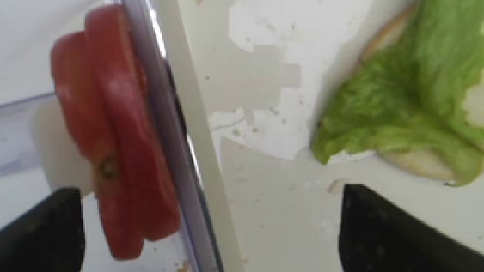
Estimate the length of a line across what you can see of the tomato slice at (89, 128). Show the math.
True span ≈ 8.8 cm
Edges: (62, 38), (130, 258)
Span in pixels = √((130 - 62)² + (258 - 38)²) = 230 px
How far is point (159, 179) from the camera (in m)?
0.147
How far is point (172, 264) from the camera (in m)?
0.231
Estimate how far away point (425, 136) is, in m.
0.184
